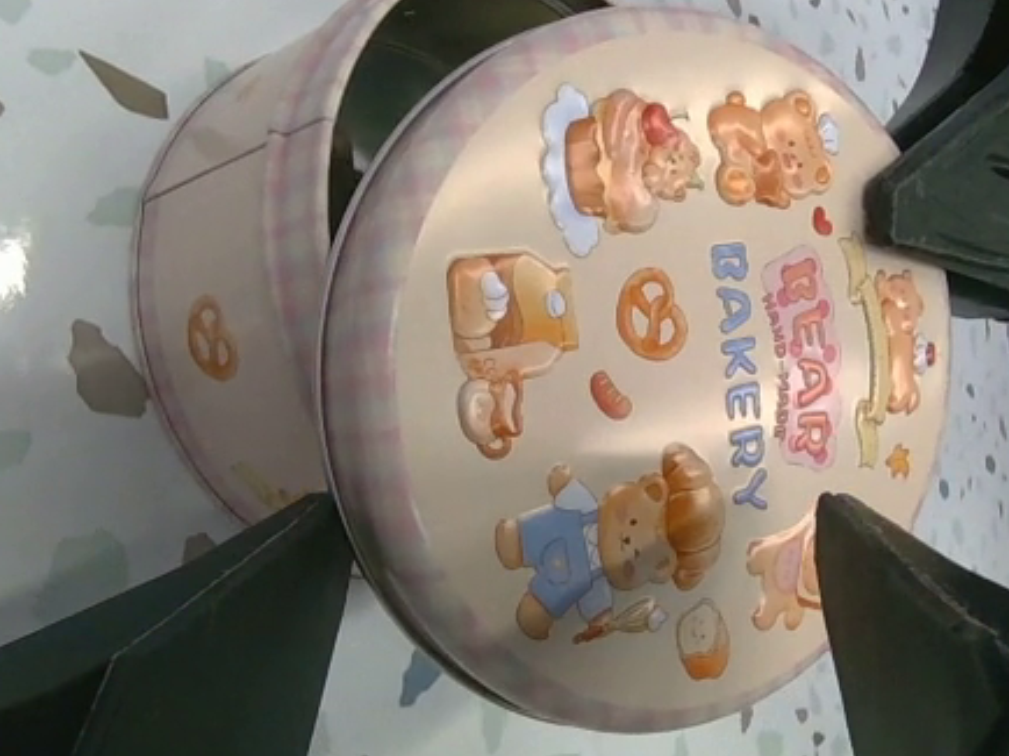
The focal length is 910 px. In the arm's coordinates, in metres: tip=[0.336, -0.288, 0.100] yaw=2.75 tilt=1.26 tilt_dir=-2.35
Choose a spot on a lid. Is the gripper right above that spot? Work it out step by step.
Lid: pixel (640, 357)
Spot straight below the gripper: (580, 512)
Error right in the picture ≈ 0.005 m
Error up in the picture ≈ 0.026 m
Picture right, in the arm's axes = (cos(yaw), sin(yaw)) = (cos(2.75), sin(2.75)) = (-0.924, 0.382)
Picture up, in the arm's axes = (-sin(yaw), cos(yaw)) = (-0.382, -0.924)
Move = error right × picture right + error up × picture up = 0.005 × (-0.924, 0.382) + 0.026 × (-0.382, -0.924) = (-0.015, -0.022) m
Goal = tip + move = (0.336, -0.288) + (-0.015, -0.022) = (0.321, -0.310) m
Length of the move = √((-0.015)² + (-0.022)²) = 0.027 m
Lined up (within 0.02 m)? 0.027 ≥ 0.02, so no
